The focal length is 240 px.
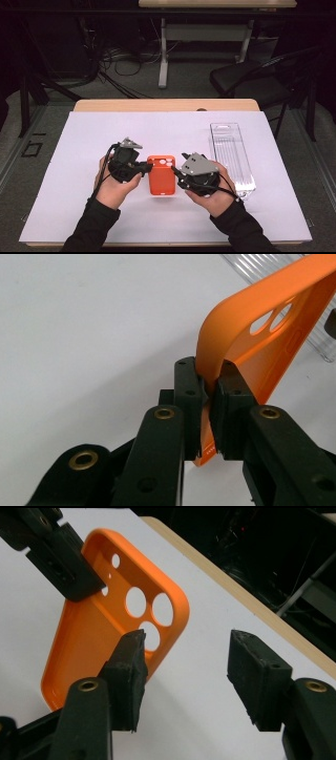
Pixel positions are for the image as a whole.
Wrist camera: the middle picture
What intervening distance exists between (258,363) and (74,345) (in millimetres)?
184

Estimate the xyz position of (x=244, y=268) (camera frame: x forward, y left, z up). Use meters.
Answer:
(0.311, -0.104, 0.149)

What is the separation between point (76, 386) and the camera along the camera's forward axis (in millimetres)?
229

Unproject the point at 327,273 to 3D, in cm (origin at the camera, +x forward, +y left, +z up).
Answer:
(7.4, -5.2, 3.5)

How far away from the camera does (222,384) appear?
0.083 meters

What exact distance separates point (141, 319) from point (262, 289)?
20.3 centimetres

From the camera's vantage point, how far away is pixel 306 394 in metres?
0.252

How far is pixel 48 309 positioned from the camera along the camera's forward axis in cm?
25.8

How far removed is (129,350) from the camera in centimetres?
24.9

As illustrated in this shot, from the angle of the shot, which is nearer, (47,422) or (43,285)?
(47,422)

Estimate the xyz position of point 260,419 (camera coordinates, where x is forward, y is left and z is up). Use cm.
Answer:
(6.7, -2.7, -1.1)

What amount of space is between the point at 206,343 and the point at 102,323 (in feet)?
0.655

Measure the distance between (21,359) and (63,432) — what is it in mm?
83

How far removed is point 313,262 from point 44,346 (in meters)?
0.235

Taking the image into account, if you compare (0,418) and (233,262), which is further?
(233,262)

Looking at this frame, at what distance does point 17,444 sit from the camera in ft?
0.674

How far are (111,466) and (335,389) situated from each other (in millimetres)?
284

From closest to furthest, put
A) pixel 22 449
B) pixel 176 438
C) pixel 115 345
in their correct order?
pixel 176 438 < pixel 22 449 < pixel 115 345

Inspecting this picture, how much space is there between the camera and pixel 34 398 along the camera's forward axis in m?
0.221

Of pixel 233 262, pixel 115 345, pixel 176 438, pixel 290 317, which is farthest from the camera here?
pixel 233 262

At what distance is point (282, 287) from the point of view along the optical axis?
0.073m

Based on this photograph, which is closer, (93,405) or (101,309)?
(93,405)

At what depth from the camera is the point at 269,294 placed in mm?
73
